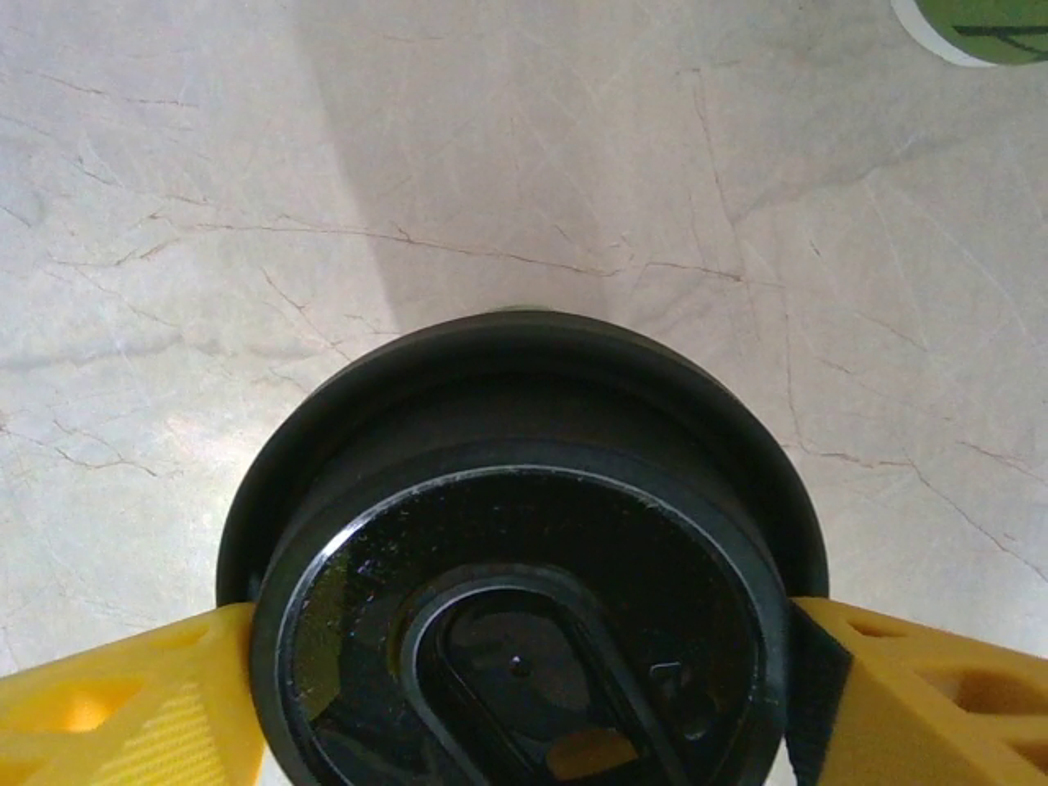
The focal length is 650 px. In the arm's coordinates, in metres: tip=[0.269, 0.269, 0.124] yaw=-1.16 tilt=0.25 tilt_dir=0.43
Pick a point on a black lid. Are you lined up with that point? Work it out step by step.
Black lid: pixel (524, 557)
Spot straight below the gripper: (526, 637)
Error right in the image ≈ 0.000 m
Error up in the image ≈ 0.017 m
Image right, in the arm's axes = (cos(yaw), sin(yaw)) = (cos(-1.16), sin(-1.16)) = (0.399, -0.917)
Image up, in the arm's axes = (-sin(yaw), cos(yaw)) = (0.917, 0.399)
Move = error right × image right + error up × image up = 0.000 × (0.399, -0.917) + 0.017 × (0.917, 0.399) = (0.016, 0.007) m
Target = tip + move = (0.269, 0.269) + (0.016, 0.007) = (0.285, 0.276) m
Length of the move = √(0.016² + 0.007²) = 0.017 m
Lined up (within 0.02 m)? 0.017 < 0.02, so yes
